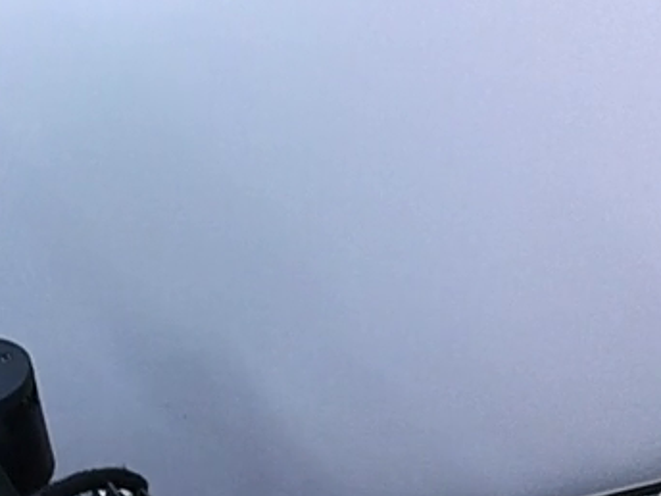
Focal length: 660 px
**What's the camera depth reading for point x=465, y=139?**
46.4 cm

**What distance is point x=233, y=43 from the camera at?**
41.1 cm

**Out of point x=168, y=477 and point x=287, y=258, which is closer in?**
point x=287, y=258

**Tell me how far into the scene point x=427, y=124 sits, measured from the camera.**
45.5 cm

